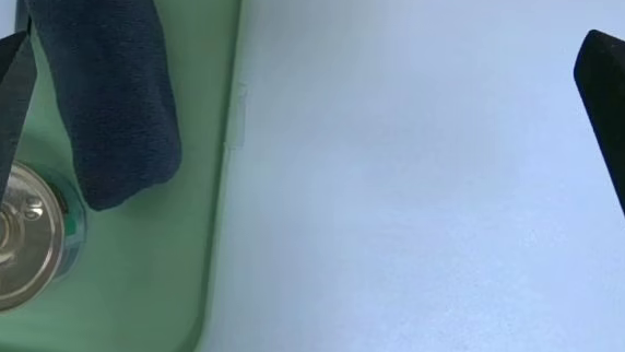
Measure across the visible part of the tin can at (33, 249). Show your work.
Real size ≈ 5.4 cm
Edges: (16, 308), (54, 183)
Apparent size = sqrt((54 - 16)^2 + (308 - 183)^2) = 131 px
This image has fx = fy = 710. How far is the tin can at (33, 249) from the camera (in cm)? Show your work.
Distance = focal length * real size / apparent size = 710 * 5.4 / 131 = 29.3 cm
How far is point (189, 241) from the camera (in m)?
0.33
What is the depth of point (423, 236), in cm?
31.8
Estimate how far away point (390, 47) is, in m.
0.33
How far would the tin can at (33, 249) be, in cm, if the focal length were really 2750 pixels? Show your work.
Distance = focal length * real size / apparent size = 2750 * 5.4 / 131 = 113.4 cm
